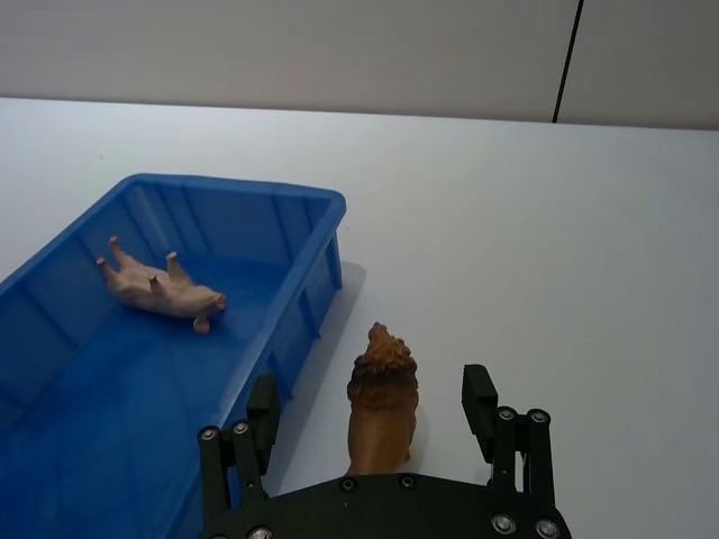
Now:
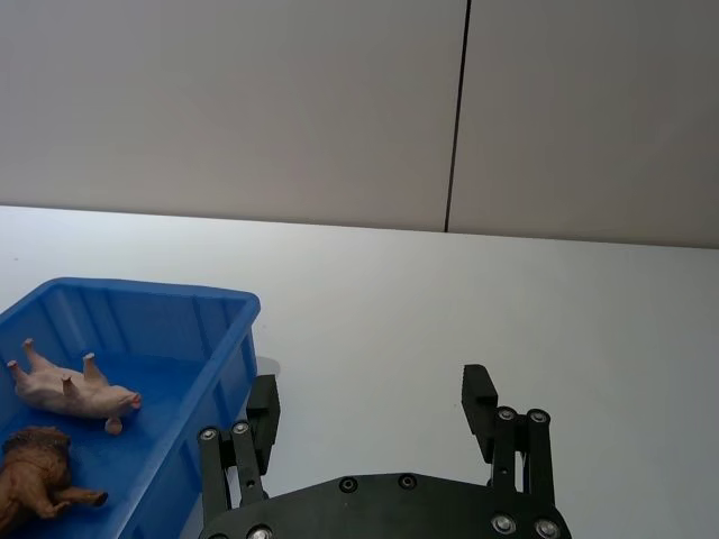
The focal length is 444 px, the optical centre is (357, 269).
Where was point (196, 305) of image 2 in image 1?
[275, 204]
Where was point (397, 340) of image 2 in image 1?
[496, 248]
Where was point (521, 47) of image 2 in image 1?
out of view
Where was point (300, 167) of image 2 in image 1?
[386, 45]
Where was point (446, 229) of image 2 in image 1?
[556, 119]
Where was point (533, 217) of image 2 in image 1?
[674, 101]
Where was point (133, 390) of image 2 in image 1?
[217, 290]
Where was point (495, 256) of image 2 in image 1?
[619, 152]
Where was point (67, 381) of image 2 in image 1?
[153, 280]
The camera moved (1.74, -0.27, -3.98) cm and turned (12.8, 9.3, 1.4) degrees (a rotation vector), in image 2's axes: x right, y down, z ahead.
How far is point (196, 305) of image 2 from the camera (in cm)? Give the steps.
In image 1: (275, 204)
Lens distortion: small
With the camera's turn undone = (275, 204) rotated by (-12.8, -9.3, -1.4) degrees = (198, 306)
Shift in x = 198 - 196 = 2 px, too small to triangulate
Estimated depth ≈ 33.5 cm
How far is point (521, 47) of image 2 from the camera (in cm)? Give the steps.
In image 1: out of view, so can't triangulate
Estimated depth ≈ 44.9 cm
